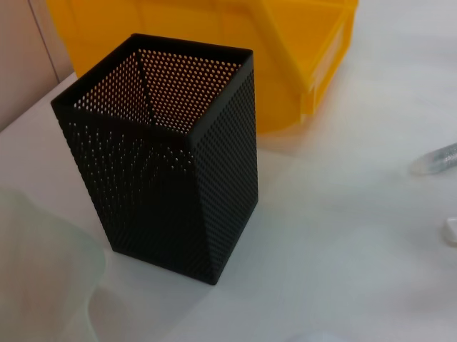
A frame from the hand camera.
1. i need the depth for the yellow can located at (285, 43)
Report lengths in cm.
26.5
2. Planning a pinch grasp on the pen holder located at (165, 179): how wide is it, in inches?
4.0
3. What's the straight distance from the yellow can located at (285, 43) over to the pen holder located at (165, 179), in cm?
12.4
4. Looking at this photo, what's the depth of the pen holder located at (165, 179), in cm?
19.7
